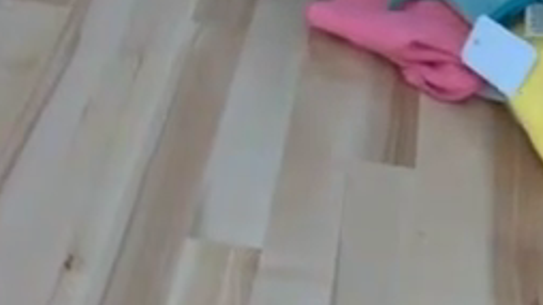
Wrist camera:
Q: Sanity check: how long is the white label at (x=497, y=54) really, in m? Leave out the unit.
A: 0.05
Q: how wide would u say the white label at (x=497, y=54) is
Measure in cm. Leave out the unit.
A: 3
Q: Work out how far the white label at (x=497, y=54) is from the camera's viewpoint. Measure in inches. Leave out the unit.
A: 18
